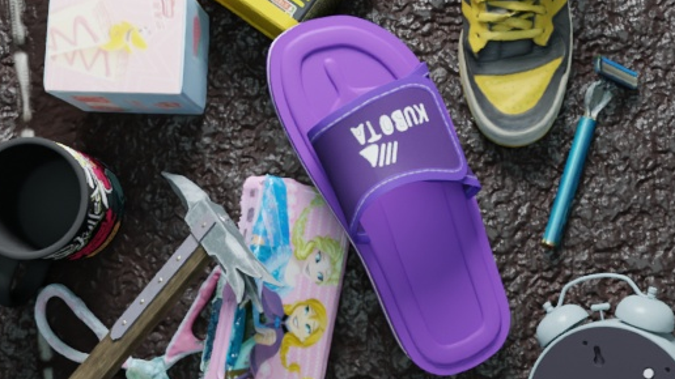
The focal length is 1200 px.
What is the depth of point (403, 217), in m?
0.764
